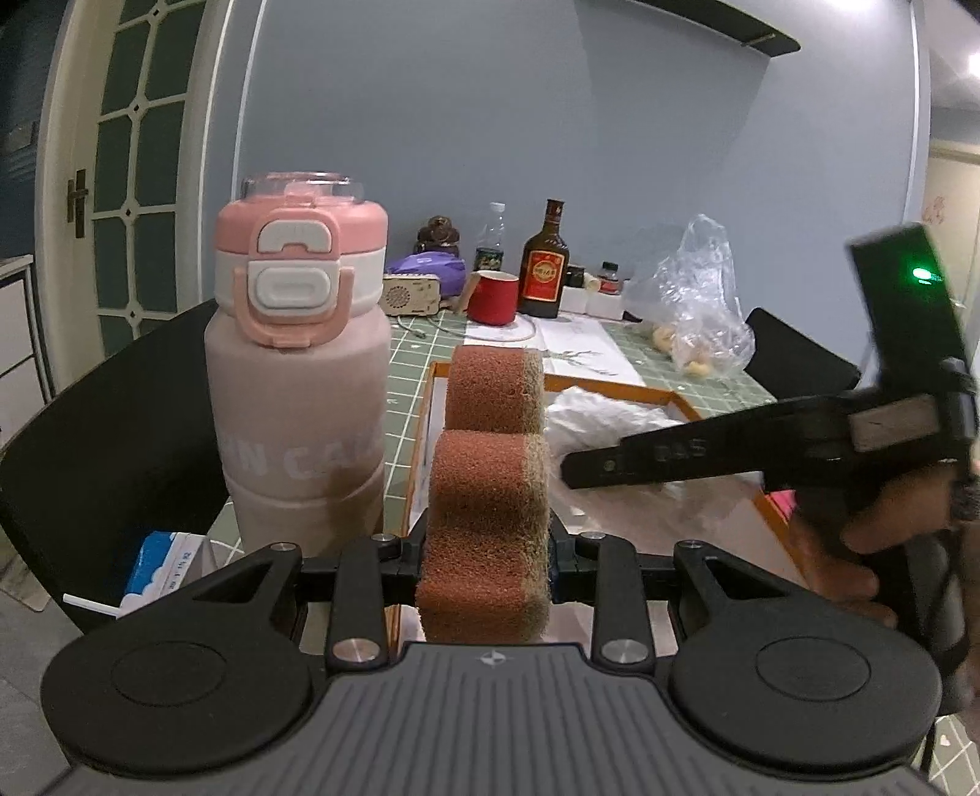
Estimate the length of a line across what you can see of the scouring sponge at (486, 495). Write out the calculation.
Real size ~ 3.0 cm
Endpoints: (428, 495), (547, 495)
Size in pixels = 547 - 428 = 119 px
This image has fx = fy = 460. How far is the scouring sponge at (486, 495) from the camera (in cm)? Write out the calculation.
Distance = focal length * real size / size in pixels = 460 * 3.0 / 119 = 11.6 cm
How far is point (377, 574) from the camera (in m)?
0.088
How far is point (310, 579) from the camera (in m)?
0.093
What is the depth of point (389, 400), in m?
0.526
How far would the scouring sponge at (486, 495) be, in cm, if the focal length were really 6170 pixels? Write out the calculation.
Distance = focal length * real size / size in pixels = 6170 * 3.0 / 119 = 155.5 cm
